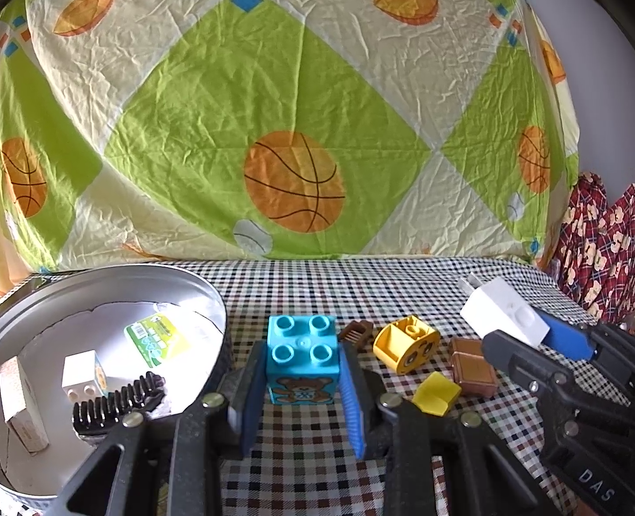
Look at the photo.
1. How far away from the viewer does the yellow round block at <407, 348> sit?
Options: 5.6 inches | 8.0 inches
8.0 inches
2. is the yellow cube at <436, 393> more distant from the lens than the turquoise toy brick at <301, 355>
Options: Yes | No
Yes
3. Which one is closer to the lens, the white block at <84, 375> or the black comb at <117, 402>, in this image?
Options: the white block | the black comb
the black comb
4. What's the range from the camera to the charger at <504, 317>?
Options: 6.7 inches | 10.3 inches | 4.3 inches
4.3 inches
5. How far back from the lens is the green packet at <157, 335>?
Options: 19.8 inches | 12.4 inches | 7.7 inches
7.7 inches
